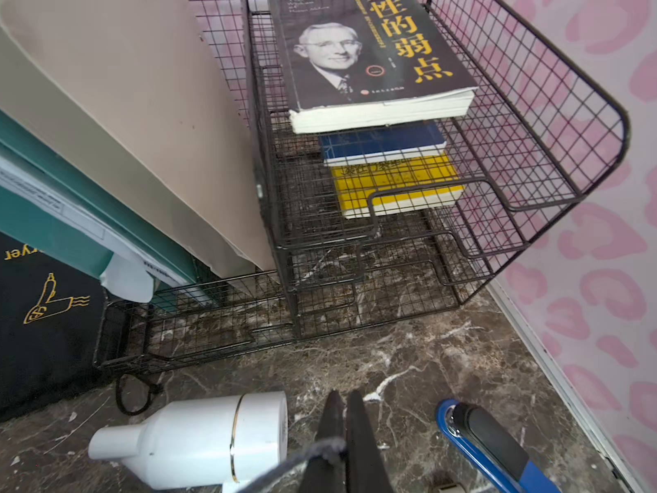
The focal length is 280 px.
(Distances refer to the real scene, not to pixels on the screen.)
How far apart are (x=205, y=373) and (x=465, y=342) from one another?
322mm

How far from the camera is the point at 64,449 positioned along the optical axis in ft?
0.976

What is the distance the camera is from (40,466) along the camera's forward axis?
0.953 ft

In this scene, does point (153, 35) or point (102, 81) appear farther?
point (153, 35)

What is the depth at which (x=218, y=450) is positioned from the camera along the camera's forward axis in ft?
0.789

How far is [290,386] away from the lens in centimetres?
32.3

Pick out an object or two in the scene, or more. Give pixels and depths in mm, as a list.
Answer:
- white hair dryer [197, 440]: 243 mm

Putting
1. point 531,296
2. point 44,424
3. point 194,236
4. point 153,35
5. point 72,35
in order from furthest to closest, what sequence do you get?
1. point 531,296
2. point 44,424
3. point 194,236
4. point 153,35
5. point 72,35

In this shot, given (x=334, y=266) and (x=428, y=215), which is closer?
(x=334, y=266)

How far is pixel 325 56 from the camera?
23.8 centimetres

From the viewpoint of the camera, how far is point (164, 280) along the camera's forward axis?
0.284 m

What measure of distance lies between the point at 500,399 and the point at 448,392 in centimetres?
6.2

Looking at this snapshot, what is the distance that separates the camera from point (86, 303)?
0.364 meters

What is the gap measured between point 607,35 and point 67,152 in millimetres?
426

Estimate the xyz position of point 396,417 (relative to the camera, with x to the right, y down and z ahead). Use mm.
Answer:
(77, 180, 308)

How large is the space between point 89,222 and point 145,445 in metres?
0.179

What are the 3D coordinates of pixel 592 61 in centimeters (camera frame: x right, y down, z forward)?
(25.4, -16.5, 25.3)

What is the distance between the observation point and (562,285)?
345 millimetres
